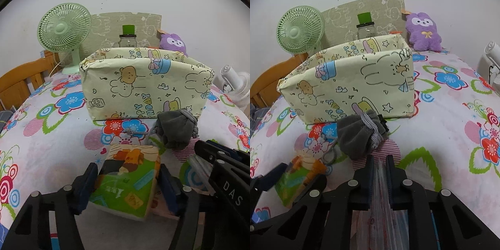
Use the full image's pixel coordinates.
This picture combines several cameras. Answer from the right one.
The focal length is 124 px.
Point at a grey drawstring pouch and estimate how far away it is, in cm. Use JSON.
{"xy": [360, 136], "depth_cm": 12.8}
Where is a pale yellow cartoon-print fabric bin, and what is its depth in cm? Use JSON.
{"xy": [348, 86], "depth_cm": 13.8}
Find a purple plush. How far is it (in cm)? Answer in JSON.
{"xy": [423, 32], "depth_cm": 34.8}
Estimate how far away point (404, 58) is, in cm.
10.7
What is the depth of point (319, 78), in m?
0.126
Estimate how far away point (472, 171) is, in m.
0.104
